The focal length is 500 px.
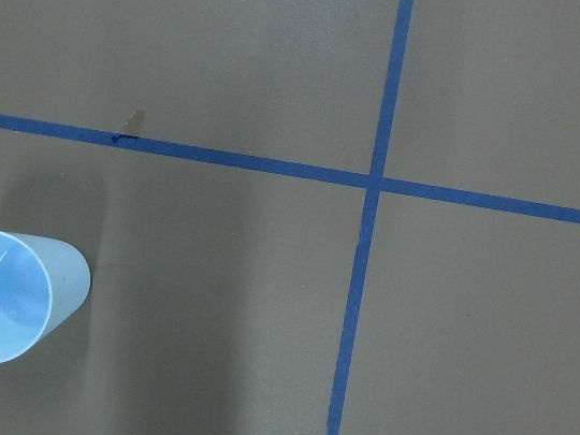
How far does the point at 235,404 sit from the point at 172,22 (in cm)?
28.3

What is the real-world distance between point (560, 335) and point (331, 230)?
18.5 centimetres

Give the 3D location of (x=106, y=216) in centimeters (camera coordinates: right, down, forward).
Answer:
(-13.4, -0.1, 36.1)

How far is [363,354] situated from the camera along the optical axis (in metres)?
0.36

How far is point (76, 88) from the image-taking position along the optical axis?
359 mm

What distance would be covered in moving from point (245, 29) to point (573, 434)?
1.257 ft

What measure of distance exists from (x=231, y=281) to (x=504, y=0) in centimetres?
28.6

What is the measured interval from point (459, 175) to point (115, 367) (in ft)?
0.95

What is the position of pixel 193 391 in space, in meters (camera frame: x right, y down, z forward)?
(-0.071, 0.128, 0.363)

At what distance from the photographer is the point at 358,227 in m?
0.36

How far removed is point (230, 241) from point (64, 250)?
113mm

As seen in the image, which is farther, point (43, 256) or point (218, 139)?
point (218, 139)

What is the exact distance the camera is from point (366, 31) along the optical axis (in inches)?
14.24

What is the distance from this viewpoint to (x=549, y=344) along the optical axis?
36.5 centimetres

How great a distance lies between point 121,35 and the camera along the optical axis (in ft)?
1.18

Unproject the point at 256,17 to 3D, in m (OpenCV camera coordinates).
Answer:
(-0.025, -0.145, 0.361)

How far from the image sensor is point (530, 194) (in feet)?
1.20

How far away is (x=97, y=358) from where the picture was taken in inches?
14.24

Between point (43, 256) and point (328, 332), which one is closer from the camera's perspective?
point (43, 256)

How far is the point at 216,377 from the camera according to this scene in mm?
363
